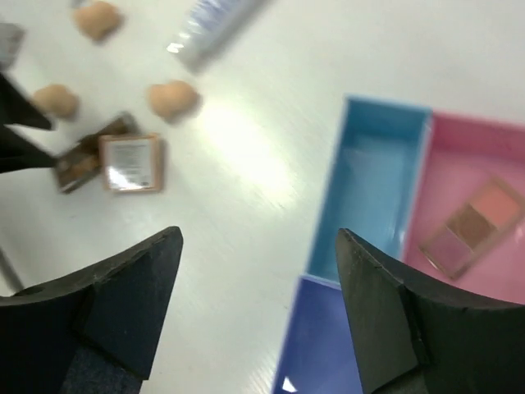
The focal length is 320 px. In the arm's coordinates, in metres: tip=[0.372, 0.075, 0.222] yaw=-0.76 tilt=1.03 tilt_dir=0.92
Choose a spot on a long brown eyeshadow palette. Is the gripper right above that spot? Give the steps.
Long brown eyeshadow palette: pixel (495, 209)
Going straight down, the gripper lands at: (299, 241)
Gap right in the picture ≈ 0.194 m
Gap up in the picture ≈ 0.031 m
Picture right, in the arm's axes = (cos(yaw), sin(yaw)) = (cos(-0.76), sin(-0.76)) = (0.725, -0.689)
Picture up, in the arm's axes = (-sin(yaw), cos(yaw)) = (0.689, 0.725)
Move = gap right × picture right + gap up × picture up = 0.194 × (0.725, -0.689) + 0.031 × (0.689, 0.725) = (0.162, -0.111) m
Target = tip + move = (0.372, 0.075) + (0.162, -0.111) = (0.534, -0.036) m
Distance to move = √(0.162² + (-0.111)²) = 0.196 m
Lined up (within 0.02 m)? 0.196 ≥ 0.02, so no
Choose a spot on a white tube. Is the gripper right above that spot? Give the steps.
White tube: pixel (212, 18)
Going straight down, the gripper lands at: (299, 241)
Gap right in the picture ≈ -0.096 m
Gap up in the picture ≈ 0.255 m
Picture right, in the arm's axes = (cos(yaw), sin(yaw)) = (cos(-0.76), sin(-0.76)) = (0.725, -0.689)
Picture up, in the arm's axes = (-sin(yaw), cos(yaw)) = (0.689, 0.725)
Move = gap right × picture right + gap up × picture up = -0.096 × (0.725, -0.689) + 0.255 × (0.689, 0.725) = (0.106, 0.251) m
Target = tip + move = (0.372, 0.075) + (0.106, 0.251) = (0.478, 0.326) m
Distance to move = √(0.106² + 0.251²) = 0.272 m
Lined up (within 0.02 m)? 0.272 ≥ 0.02, so no
